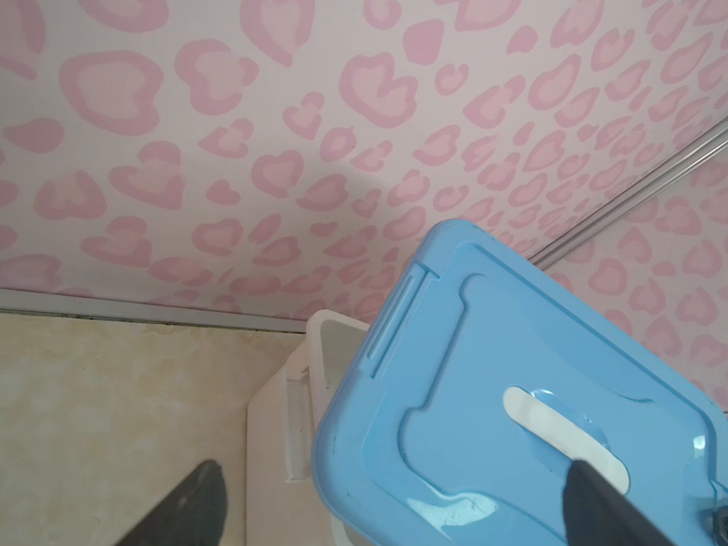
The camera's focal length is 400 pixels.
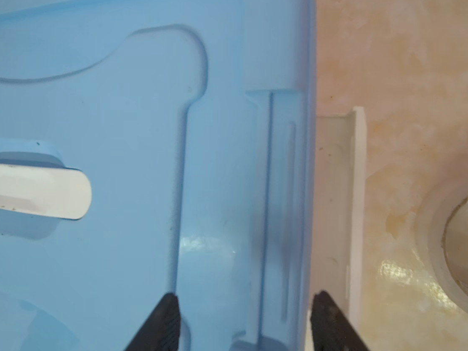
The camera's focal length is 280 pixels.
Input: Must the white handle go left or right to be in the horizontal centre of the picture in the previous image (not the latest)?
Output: left
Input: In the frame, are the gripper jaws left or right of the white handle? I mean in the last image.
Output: right
